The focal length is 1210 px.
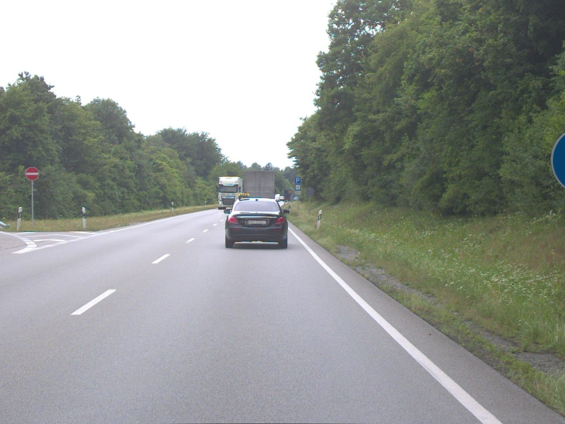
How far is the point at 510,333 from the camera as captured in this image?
13.4 meters

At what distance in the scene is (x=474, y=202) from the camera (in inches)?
1495

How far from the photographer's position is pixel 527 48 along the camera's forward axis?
108 ft

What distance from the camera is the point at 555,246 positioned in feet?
82.0

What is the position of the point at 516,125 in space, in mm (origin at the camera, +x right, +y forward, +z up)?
(6372, 33151, 2338)

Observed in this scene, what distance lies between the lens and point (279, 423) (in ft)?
25.8

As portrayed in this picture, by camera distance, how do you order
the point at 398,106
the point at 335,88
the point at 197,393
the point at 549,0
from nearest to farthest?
the point at 197,393
the point at 549,0
the point at 398,106
the point at 335,88

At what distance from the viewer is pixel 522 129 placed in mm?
33188

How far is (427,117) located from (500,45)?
1815cm

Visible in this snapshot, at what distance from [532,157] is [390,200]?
36246 millimetres

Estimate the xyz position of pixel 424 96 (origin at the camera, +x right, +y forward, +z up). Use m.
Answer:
(5.08, 43.29, 4.08)

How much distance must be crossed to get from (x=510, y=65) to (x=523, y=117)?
1.52 metres

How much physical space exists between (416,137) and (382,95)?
12.8 m

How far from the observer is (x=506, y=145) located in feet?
110

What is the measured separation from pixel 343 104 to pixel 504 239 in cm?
3910

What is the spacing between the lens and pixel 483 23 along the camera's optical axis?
127 feet

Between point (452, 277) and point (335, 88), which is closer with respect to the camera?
point (452, 277)

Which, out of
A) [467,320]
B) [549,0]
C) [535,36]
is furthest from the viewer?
[549,0]

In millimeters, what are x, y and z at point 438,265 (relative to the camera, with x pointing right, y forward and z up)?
(3045, 23749, -1040)

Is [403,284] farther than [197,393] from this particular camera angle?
Yes

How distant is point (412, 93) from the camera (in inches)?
1969

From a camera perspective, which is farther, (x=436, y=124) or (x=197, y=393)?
(x=436, y=124)

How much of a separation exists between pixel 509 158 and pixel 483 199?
1.96 meters
